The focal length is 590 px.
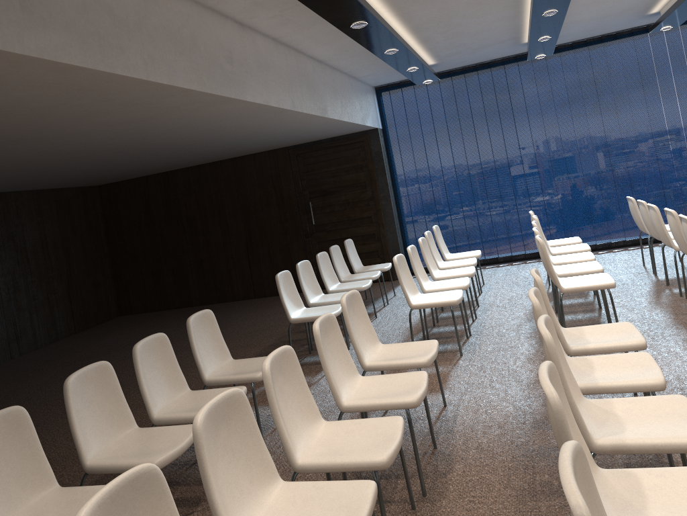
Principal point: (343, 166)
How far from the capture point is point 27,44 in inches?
107

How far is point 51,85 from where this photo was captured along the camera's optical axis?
130 inches

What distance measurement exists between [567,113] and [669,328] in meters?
4.62

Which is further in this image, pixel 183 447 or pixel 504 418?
pixel 504 418

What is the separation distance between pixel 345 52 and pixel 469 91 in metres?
3.11

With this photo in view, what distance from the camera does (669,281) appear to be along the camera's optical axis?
631cm

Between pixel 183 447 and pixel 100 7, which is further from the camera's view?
pixel 100 7

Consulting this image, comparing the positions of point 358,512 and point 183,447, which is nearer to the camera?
point 358,512

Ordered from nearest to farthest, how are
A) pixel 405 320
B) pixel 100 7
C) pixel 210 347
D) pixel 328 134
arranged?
1. pixel 100 7
2. pixel 210 347
3. pixel 405 320
4. pixel 328 134

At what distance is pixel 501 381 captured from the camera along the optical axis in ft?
14.2

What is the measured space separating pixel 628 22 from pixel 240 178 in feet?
21.2

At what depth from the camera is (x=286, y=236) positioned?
32.6ft

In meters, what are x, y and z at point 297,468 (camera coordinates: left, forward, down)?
(0.20, 2.53, 1.30)

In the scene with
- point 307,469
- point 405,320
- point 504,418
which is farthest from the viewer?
point 405,320

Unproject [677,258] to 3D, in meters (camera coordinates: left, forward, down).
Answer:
(-4.19, 7.38, 1.14)

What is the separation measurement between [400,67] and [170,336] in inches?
191

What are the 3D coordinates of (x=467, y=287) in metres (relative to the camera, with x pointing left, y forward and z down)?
(-1.20, 5.70, 1.17)

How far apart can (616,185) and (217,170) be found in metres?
6.44

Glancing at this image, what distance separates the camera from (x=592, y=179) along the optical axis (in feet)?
28.8

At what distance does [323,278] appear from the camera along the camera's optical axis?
6.77 metres

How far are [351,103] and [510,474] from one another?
571cm

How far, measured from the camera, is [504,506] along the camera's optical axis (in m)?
2.76

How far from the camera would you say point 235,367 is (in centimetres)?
430
